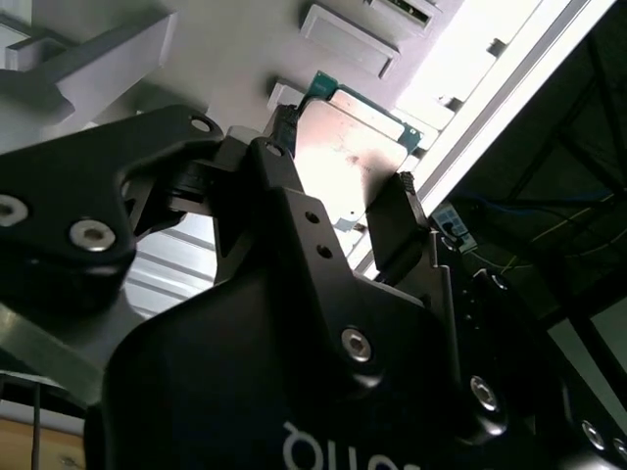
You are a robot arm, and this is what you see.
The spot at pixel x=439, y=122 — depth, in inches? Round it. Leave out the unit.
10

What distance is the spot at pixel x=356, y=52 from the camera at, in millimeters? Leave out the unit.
223

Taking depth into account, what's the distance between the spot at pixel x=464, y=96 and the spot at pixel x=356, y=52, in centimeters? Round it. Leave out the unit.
8

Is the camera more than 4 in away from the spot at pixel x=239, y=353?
No

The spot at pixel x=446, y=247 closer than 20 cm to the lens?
Yes

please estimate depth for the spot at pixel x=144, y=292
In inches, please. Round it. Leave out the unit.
15

